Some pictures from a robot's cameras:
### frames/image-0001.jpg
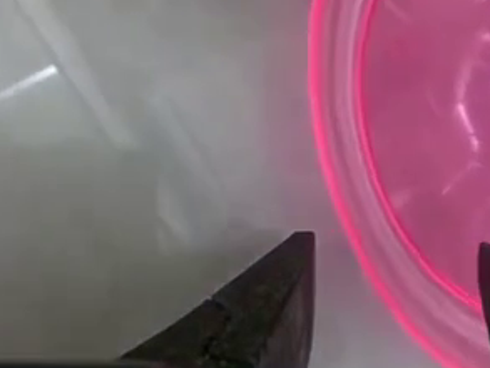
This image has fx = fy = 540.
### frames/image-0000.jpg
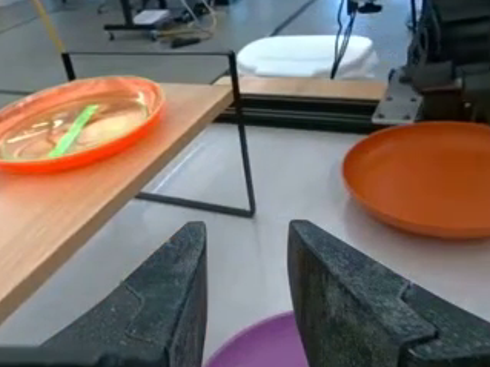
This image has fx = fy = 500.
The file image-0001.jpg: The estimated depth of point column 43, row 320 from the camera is ten centimetres.
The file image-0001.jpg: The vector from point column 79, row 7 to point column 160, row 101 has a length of two centimetres.
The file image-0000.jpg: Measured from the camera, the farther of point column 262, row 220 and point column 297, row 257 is point column 262, row 220.
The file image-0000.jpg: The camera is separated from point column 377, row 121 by sixty-four centimetres.
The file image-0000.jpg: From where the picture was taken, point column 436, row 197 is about fifty-two centimetres away.
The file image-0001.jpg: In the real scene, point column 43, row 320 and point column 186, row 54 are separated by five centimetres, point to point.
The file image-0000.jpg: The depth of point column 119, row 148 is thirty-six centimetres.
